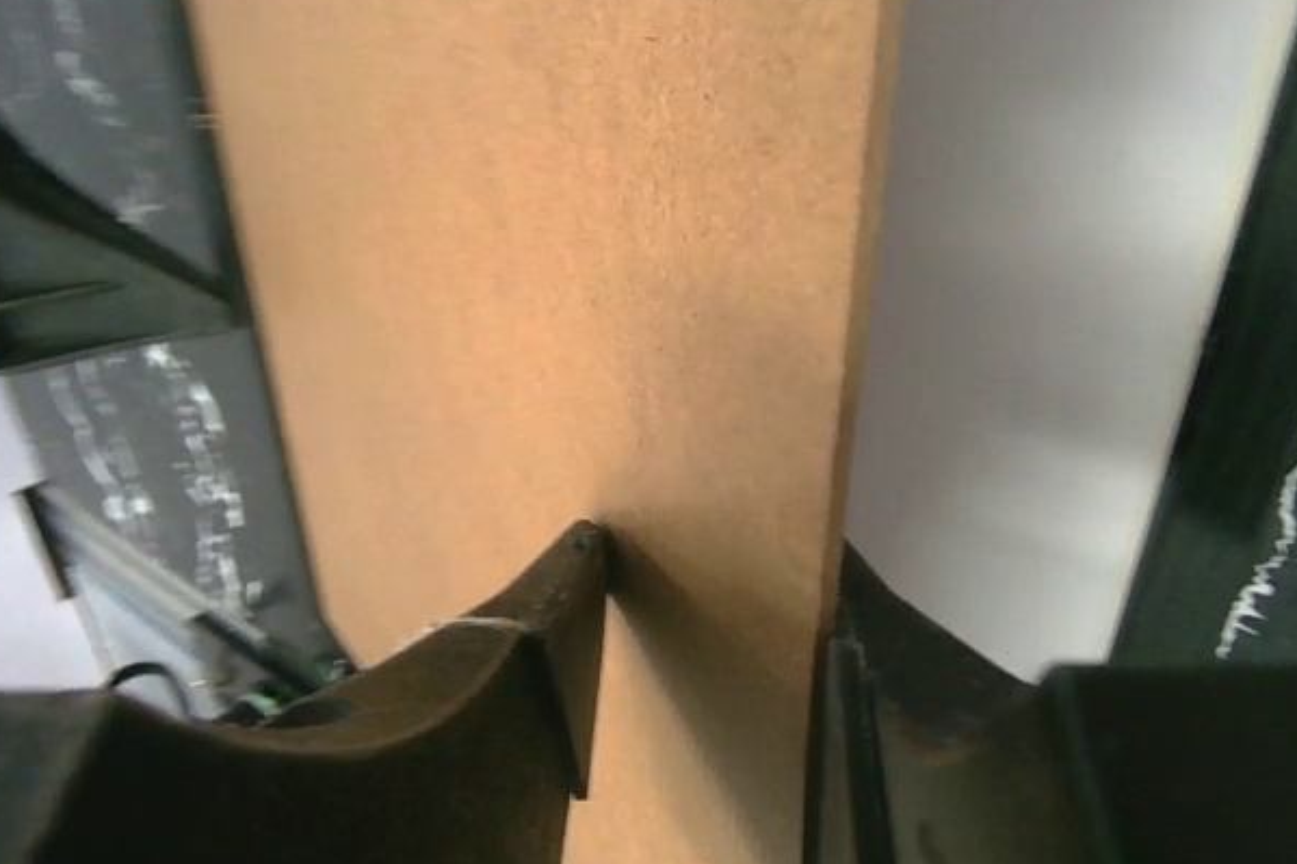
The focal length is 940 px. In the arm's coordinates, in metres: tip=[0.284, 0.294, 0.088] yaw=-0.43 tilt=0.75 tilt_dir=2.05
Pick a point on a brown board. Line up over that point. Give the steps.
Brown board: at (548, 94)
Going straight down, the gripper lands at: (701, 540)
Gap right in the image ≈ -0.020 m
Gap up in the image ≈ 0.067 m
Image right, in the arm's axes = (cos(yaw), sin(yaw)) = (cos(-0.43), sin(-0.43)) = (0.909, -0.417)
Image up, in the arm's axes = (-sin(yaw), cos(yaw)) = (0.417, 0.909)
Move = gap right * image right + gap up * image up = -0.020 * (0.909, -0.417) + 0.067 * (0.417, 0.909) = (0.010, 0.069) m
Target = tip + move = (0.284, 0.294) + (0.010, 0.069) = (0.294, 0.363) m
Distance to move = sqrt(0.010^2 + 0.069^2) = 0.070 m
Lined up to begin with (within 0.02 m)? 0.070 >= 0.02, so no
